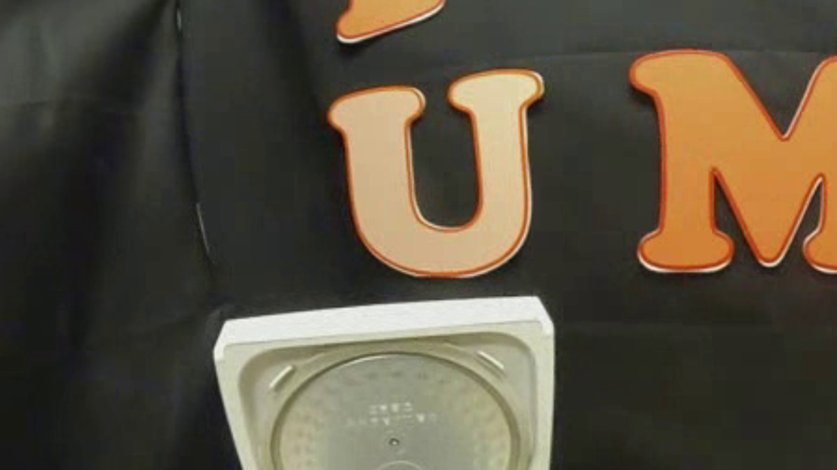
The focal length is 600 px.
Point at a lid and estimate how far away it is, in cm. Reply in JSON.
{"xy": [386, 396], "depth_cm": 41.9}
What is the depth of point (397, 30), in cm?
79.0
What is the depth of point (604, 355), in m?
0.76
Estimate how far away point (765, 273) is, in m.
0.65
